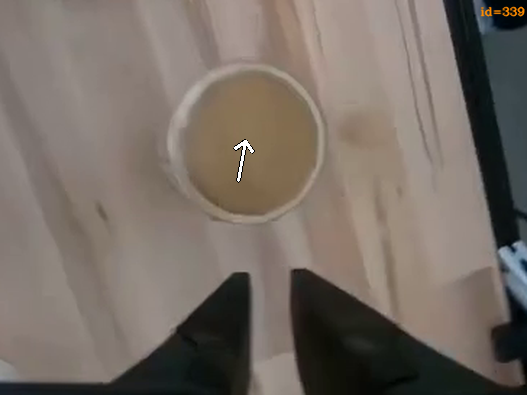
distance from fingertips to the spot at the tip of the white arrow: 7.5 centimeters
